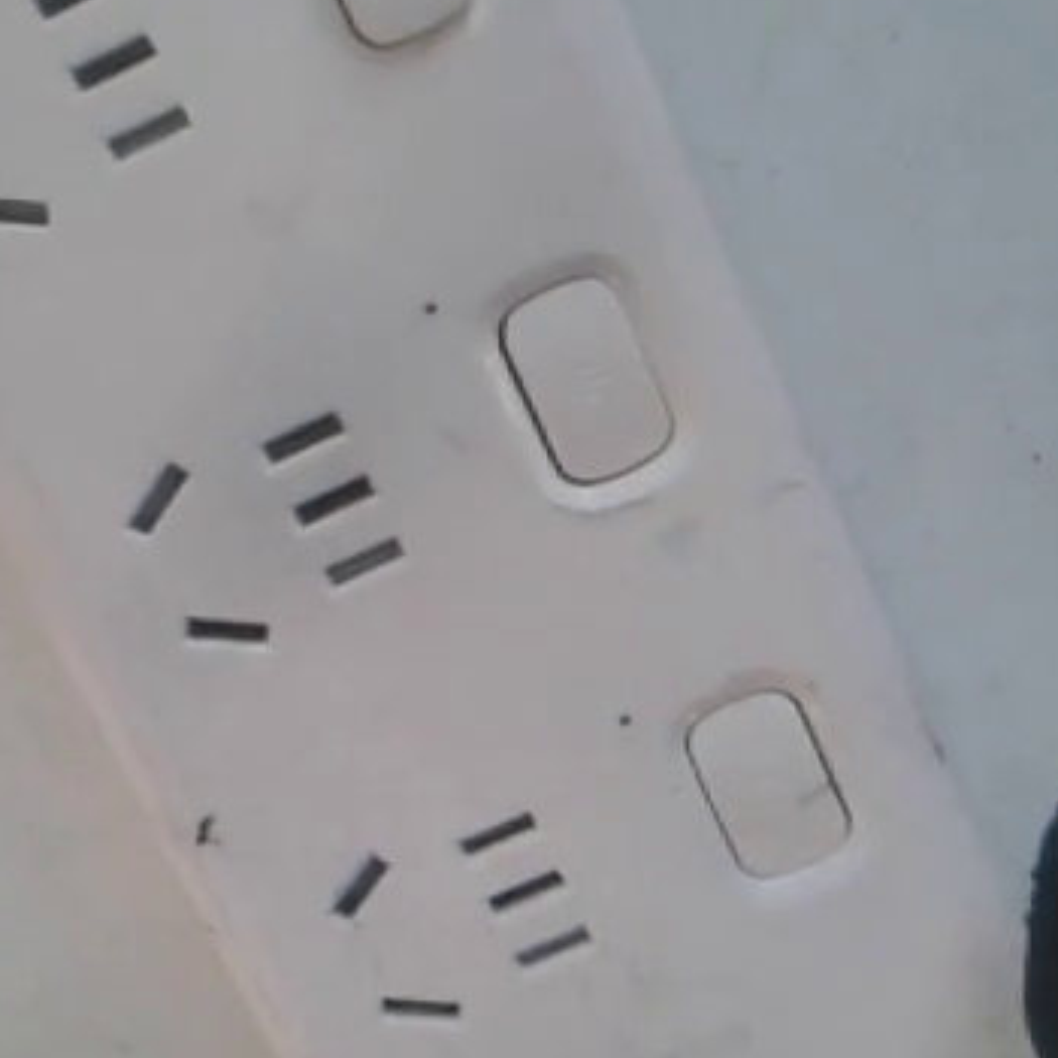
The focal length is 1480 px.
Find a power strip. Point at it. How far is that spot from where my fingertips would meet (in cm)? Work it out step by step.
Where the fingertips would meet: pixel (466, 909), depth ≈ 12.0 cm
Power strip: pixel (303, 309), depth ≈ 13.2 cm
Ahead = object depth − fingertip depth = 13.2 − 12.0 = 1.2 cm
Right of the fingertips ≈ -1.4 cm
Down from the fingertips ≈ -5.0 cm
Total distance = √(ahead² + right² + down²) = √(1.2² + (-1.4)² + (-5.0)²) = 5.3 cm
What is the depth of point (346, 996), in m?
0.14
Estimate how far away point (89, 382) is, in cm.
13.4
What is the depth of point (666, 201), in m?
0.13
